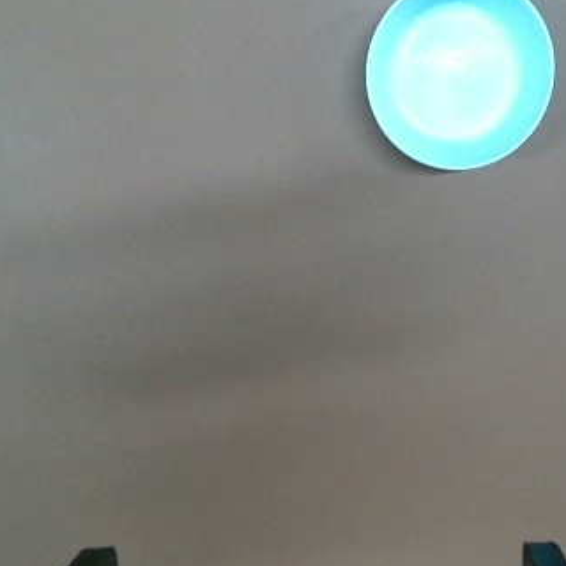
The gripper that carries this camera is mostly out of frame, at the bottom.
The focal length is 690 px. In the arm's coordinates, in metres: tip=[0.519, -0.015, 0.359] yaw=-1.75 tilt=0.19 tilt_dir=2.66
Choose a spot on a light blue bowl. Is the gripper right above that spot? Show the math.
Light blue bowl: at (462, 55)
Where the gripper would land: (374, 245)
Gap right in the image: about 0.060 m
Gap up in the image: about 0.132 m
Image right, in the arm's axes = (cos(yaw), sin(yaw)) = (cos(-1.75), sin(-1.75)) = (-0.178, -0.984)
Image up, in the arm's axes = (-sin(yaw), cos(yaw)) = (0.984, -0.178)
Move = gap right * image right + gap up * image up = 0.060 * (-0.178, -0.984) + 0.132 * (0.984, -0.178) = (0.119, -0.083) m
Goal = tip + move = (0.519, -0.015) + (0.119, -0.083) = (0.638, -0.098) m
Length of the move = sqrt(0.119^2 + (-0.083)^2) = 0.145 m
Lined up (within 0.02 m)? 0.145 >= 0.02, so no
